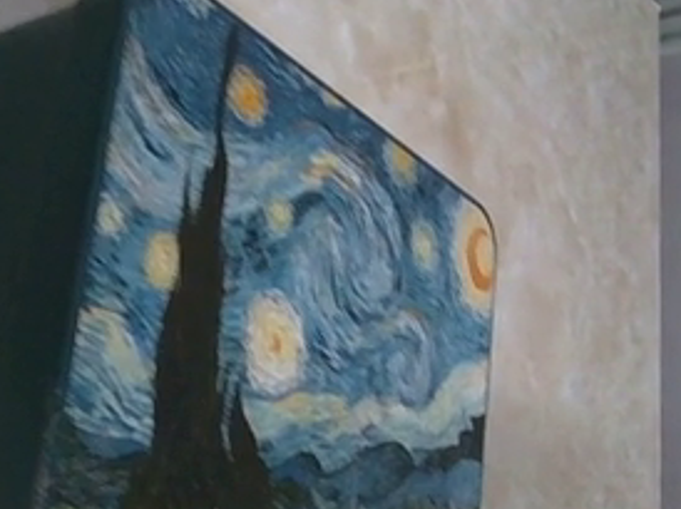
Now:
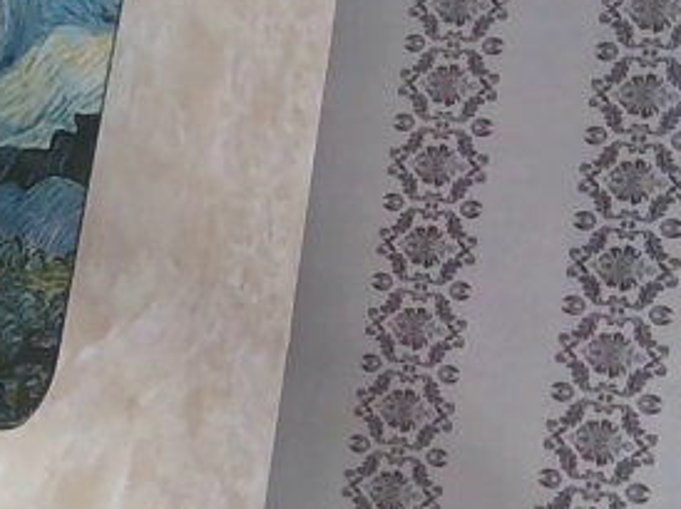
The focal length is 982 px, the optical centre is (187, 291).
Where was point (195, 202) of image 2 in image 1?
[552, 437]
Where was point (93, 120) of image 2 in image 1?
[481, 418]
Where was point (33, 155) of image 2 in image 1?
[449, 450]
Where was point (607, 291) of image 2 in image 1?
out of view
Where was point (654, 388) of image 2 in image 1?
out of view
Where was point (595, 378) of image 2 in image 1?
out of view
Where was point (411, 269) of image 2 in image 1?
out of view
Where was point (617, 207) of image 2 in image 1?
out of view
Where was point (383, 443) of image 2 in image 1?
out of view
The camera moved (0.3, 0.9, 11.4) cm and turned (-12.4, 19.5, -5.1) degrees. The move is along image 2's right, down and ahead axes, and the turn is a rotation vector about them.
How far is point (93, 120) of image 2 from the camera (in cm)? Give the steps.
Match in image 1: (481, 418)
Lens distortion: small
Corrected for the turn = (481, 418) rotated by (12.4, -19.5, 5.1) degrees = (134, 212)
Disparity in y = 212 − 120 = 92 px
Pixels from centre = 212 − 291 = -79 px
Depth = (focal length × move down − pixels from centre × move ahead) ÷ disparity = (982 × 0.9 − (-79) × 11.4) ÷ 92 = (883.8 − (-900.6)) ÷ 92 = 1784.4 ÷ 92 = 19.4 cm
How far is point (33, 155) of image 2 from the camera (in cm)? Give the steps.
Match in image 1: (449, 450)
Lens distortion: small
Corrected for the turn = (449, 450) rotated by (12.4, -19.5, 5.1) degrees = (102, 240)
Disparity in y = 240 − 155 = 85 px
Pixels from centre = 240 − 291 = -51 px
Depth = (focal length × move down − pixels from centre × move ahead) ÷ disparity = (982 × 0.9 − (-51) × 11.4) ÷ 85 = (883.8 − (-581.4)) ÷ 85 = 1465.2 ÷ 85 = 17.2 cm
